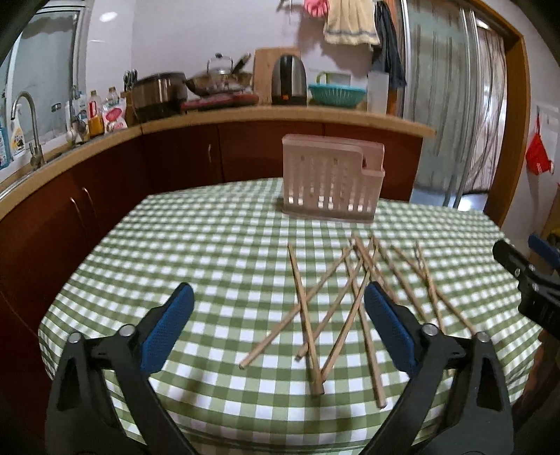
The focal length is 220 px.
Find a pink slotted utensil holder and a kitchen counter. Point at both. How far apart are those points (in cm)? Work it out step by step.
Pink slotted utensil holder: pixel (331, 177), depth ≈ 35.7 cm
Kitchen counter: pixel (245, 116), depth ≈ 63.6 cm
Offset in the image plane ≈ 34.1 cm
Depth offset = 63.6 - 35.7 = 27.9 cm
Distance = √(offset in the image plane² + depth offset²) = √(34.1² + 27.9²) = 44.1 cm
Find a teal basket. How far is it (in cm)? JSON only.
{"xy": [336, 95], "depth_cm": 80.3}
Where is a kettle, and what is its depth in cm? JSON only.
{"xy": [289, 86], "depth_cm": 70.0}
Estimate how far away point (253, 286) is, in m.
0.27
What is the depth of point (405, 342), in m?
0.06
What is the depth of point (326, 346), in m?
0.20
